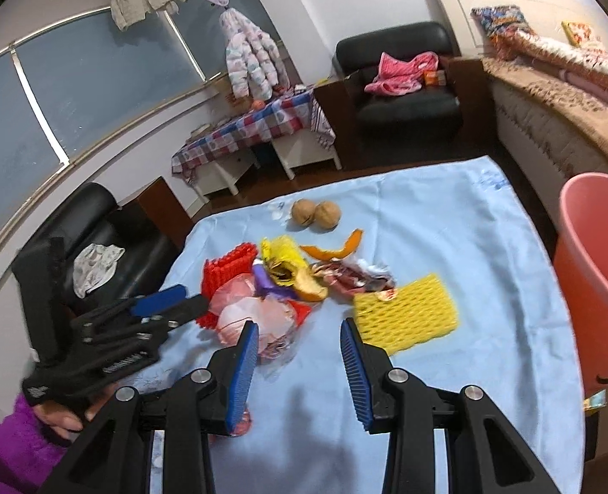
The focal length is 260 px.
* **camera depth of the surface at (276, 134) (centimetres):** 150
* **the surface at (250, 212) to the surface at (131, 267) straight line (centimetres):** 84
* **depth of the surface at (110, 76) (centimetres):** 126
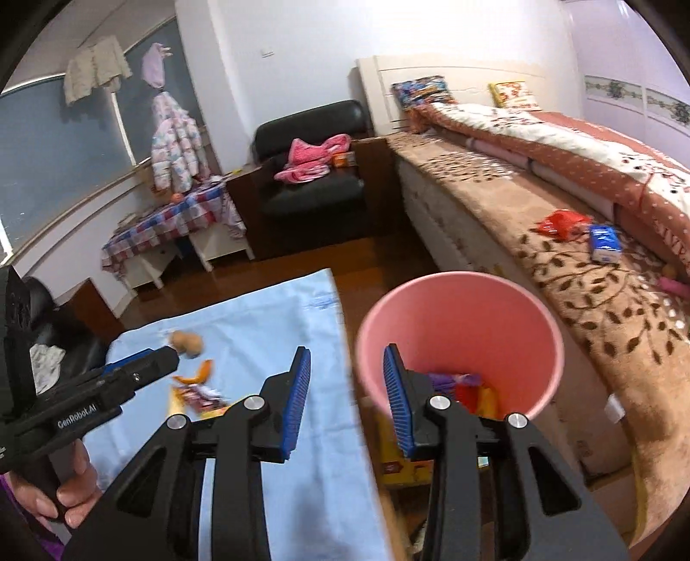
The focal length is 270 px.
* **camera depth of the surface at (312, 179) (centimetres):** 143
* **the surface at (172, 262) to the surface at (185, 360) straight line (centimetres):** 216
* **depth of the surface at (235, 283) (centimetres):** 148
